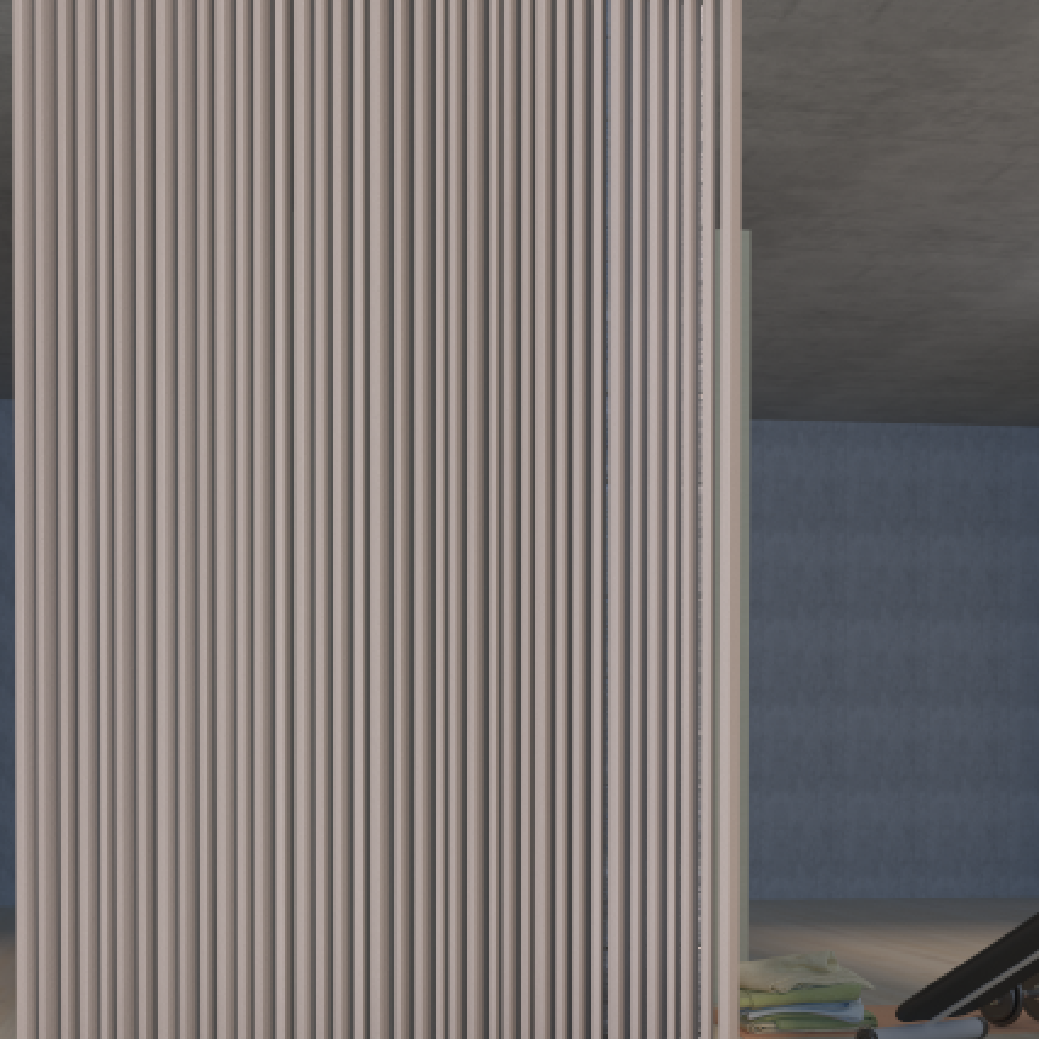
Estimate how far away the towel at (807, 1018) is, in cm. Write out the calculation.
Edge pixels: (740, 1022), (873, 1018)
True span ≈ 39.5 cm
Span in the image = √((873 − 740)² + (1022 − 1018)²) = 133 px
Focal length ≈ 2160 px
Distance = focal length × true span ÷ span in the image = 2160 × 39.5 ÷ 133 = 641.5 cm
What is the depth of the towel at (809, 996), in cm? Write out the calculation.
Edge pixels: (739, 1000), (861, 996)
True span ≈ 35.9 cm
Span in the image = √((861 − 739)² + (1000 − 996)²) = 122 px
Distance = focal length × true span ÷ span in the image = 2160 × 35.9 ÷ 122 = 635.6 cm
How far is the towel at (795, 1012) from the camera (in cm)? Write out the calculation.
Edge pixels: (741, 1012), (865, 1012)
True span ≈ 36.6 cm
Span in the image = 865 − 741 = 124 px
Distance = focal length × true span ÷ span in the image = 2160 × 36.6 ÷ 124 = 637.5 cm
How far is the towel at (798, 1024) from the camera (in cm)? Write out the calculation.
Edge pixels: (741, 1024), (873, 1023)
True span ≈ 39.2 cm
Span in the image = √((873 − 741)² + (1024 − 1023)²) = 132 px
Distance = focal length × true span ÷ span in the image = 2160 × 39.2 ÷ 132 = 641.5 cm
